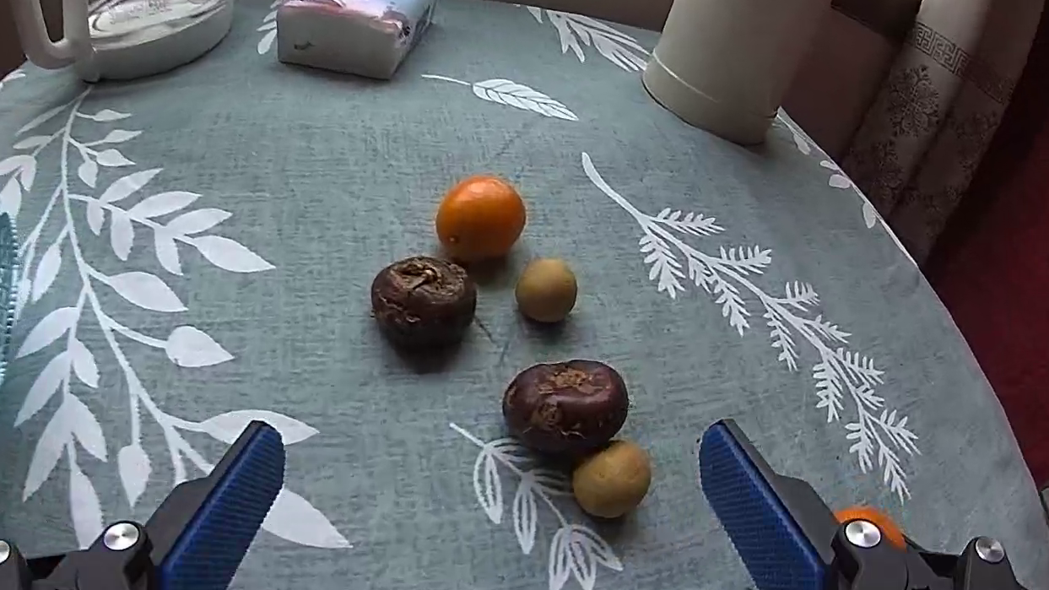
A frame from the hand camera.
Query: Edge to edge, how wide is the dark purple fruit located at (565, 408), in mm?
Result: 42 millimeters
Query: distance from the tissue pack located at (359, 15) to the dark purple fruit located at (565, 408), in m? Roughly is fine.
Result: 0.29 meters
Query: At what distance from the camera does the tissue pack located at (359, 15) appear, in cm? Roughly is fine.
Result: 31 centimeters
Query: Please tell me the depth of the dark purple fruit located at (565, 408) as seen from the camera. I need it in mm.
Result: 162 millimeters
